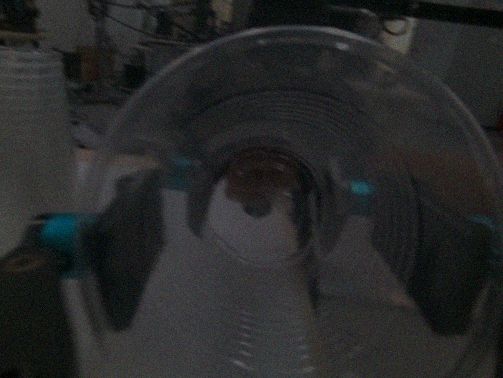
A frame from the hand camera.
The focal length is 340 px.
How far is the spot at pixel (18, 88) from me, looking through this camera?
0.16 meters
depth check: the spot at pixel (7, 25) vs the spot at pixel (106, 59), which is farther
the spot at pixel (106, 59)
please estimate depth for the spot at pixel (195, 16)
2.60 meters
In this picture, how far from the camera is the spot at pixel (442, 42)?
3.66 meters
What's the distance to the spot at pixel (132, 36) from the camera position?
3.12 meters
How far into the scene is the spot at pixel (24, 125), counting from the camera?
0.17 meters
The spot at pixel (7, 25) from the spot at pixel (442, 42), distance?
3.97 meters
